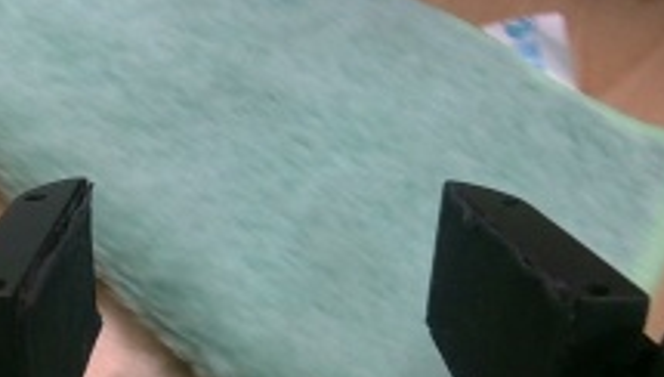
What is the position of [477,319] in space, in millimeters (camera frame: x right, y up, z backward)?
(19, -18, -93)

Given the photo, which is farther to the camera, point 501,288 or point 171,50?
point 171,50

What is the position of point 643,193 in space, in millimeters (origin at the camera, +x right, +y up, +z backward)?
(81, -2, -192)

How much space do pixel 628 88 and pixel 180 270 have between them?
0.486 ft

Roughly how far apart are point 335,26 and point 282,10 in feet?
0.052

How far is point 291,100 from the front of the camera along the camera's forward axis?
0.180m

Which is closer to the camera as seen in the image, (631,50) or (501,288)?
(501,288)

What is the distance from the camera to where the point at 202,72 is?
0.583 ft

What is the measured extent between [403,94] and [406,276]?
0.190ft

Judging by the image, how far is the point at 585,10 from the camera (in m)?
0.235

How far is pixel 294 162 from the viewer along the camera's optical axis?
0.168 metres

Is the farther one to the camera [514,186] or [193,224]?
[514,186]

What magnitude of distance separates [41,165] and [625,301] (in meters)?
0.121

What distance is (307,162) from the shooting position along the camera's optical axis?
6.65 inches

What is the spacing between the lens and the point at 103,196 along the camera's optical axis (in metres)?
0.147

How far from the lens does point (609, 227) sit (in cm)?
18.2

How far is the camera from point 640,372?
7.7cm
